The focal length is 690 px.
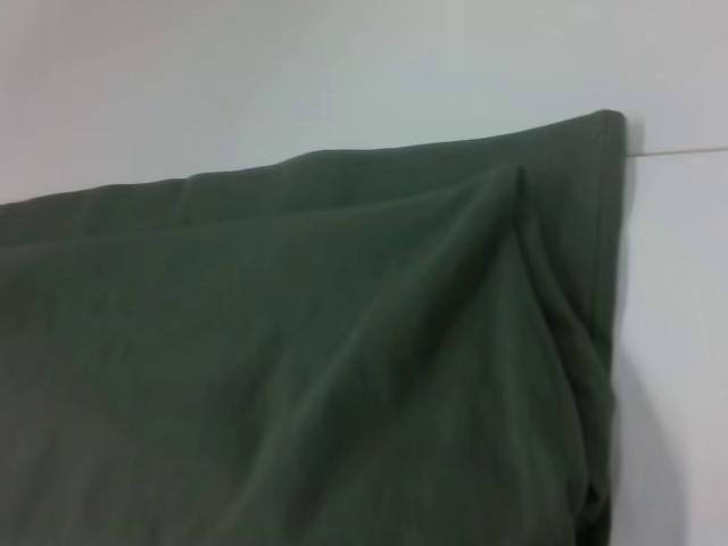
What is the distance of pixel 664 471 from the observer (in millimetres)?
239

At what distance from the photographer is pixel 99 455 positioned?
33.8 centimetres

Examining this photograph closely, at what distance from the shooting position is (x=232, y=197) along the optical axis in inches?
16.68

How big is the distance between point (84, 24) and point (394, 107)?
0.42 m

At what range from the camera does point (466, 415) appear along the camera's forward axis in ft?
0.88

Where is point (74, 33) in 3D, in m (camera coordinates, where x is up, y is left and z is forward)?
(0.235, 0.287, 0.676)

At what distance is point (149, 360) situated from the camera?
36.6 cm

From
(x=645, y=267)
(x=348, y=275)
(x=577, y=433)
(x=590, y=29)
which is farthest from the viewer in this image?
(x=590, y=29)

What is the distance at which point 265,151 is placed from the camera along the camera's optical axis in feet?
1.45

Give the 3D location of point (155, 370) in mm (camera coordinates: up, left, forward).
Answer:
(-49, 111, 359)

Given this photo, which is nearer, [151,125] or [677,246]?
[677,246]

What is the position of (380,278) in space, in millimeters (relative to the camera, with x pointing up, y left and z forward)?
(-1, -5, 329)

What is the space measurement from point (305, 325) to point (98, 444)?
0.12 meters

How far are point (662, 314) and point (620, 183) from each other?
6.9cm

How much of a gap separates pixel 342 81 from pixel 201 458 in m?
0.26

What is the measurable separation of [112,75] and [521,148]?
0.40m

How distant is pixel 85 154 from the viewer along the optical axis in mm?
527

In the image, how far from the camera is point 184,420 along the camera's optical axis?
33.1cm

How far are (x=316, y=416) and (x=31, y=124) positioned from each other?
1.450ft

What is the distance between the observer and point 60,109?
1.934 feet

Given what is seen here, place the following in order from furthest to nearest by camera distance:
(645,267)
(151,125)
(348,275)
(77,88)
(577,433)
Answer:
(77,88) > (151,125) > (348,275) > (645,267) > (577,433)

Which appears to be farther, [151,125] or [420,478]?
[151,125]

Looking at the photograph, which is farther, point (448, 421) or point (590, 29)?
point (590, 29)
